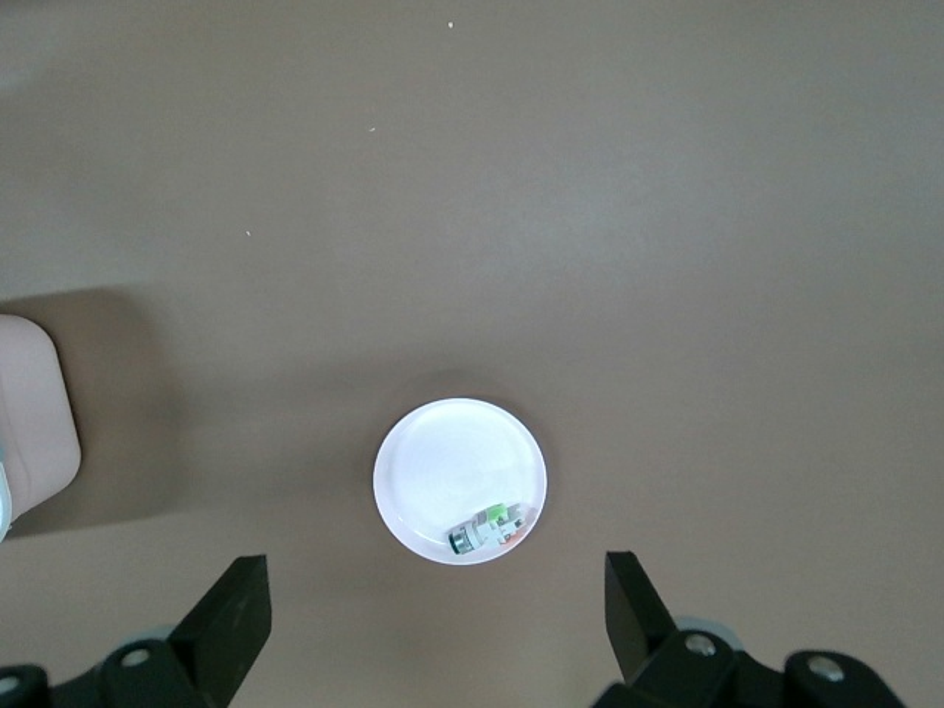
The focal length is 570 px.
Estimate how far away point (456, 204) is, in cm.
58.6
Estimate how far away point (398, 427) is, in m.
0.602
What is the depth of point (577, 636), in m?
0.644
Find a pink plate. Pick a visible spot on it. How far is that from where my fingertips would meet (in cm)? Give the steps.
Where the fingertips would meet: at (437, 564), depth ≈ 16.4 cm
Pink plate: at (459, 475), depth ≈ 61.8 cm
Forward = object depth − fingertip depth = 61.8 − 16.4 = 45.4 cm
Right of the fingertips ≈ -0.7 cm
Down from the fingertips ≈ 6.9 cm
Straight-line distance = √(forward² + right² + down²) = √(45.4² + (-0.7)² + 6.9²) = 45.9 cm
